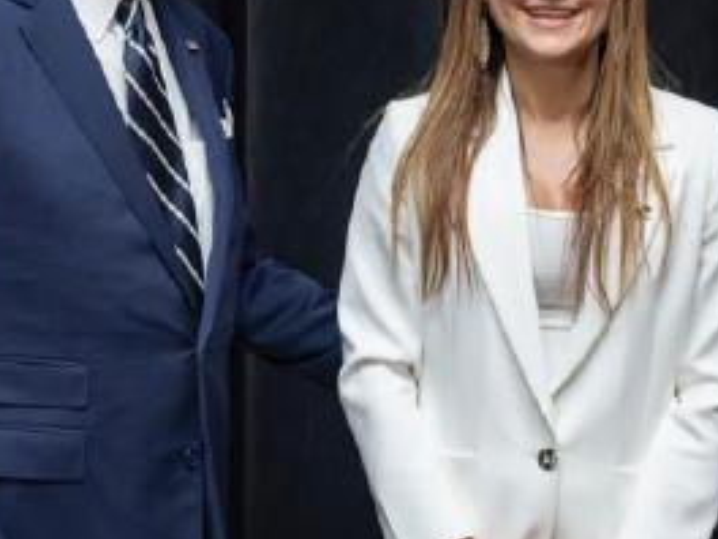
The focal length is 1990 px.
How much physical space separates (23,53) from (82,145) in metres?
0.11

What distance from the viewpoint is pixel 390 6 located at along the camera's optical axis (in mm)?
3093

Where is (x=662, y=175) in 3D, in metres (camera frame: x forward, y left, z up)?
(2.17, -0.33, 0.10)

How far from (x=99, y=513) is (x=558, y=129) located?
66cm

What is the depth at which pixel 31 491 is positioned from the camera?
2124 millimetres

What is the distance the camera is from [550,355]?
7.06ft

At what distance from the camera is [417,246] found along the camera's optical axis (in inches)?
86.7

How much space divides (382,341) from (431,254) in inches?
4.6

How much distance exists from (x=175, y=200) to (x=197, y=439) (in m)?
0.26

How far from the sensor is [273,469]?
125 inches

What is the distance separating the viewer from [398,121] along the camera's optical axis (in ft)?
7.47

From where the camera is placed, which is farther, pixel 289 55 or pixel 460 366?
pixel 289 55

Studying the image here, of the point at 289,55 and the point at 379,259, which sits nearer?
the point at 379,259

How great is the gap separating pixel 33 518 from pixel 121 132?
0.42m

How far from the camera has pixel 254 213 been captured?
3114 millimetres

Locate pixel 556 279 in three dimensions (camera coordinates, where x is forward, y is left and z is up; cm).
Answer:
(216, -22, -1)

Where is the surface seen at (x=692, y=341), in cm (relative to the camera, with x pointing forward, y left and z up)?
(219, -37, -8)

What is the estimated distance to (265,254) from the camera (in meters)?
3.13

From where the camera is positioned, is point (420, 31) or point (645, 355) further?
point (420, 31)

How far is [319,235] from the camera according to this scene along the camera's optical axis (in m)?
3.13

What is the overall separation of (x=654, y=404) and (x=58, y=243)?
0.67 m
